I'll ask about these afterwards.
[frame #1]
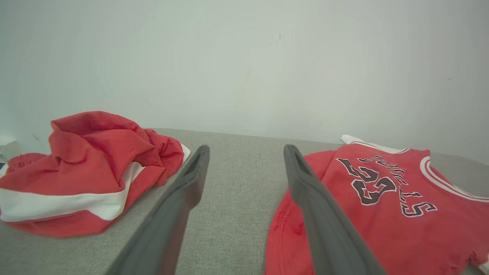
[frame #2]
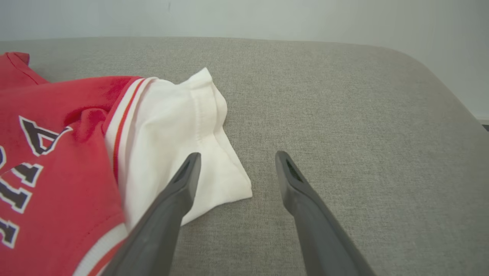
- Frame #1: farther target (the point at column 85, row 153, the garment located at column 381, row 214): the garment located at column 381, row 214
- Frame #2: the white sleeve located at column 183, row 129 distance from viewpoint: 139 mm
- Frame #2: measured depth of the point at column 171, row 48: 266 mm
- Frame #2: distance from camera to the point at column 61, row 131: 131 mm
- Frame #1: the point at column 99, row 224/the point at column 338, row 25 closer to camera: the point at column 99, row 224
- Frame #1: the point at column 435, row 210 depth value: 258 mm
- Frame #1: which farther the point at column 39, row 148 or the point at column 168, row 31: the point at column 39, row 148
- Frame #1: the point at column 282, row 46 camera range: 528 mm
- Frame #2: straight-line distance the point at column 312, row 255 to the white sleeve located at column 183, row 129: 114 mm
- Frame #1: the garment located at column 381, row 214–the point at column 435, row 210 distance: 103 mm
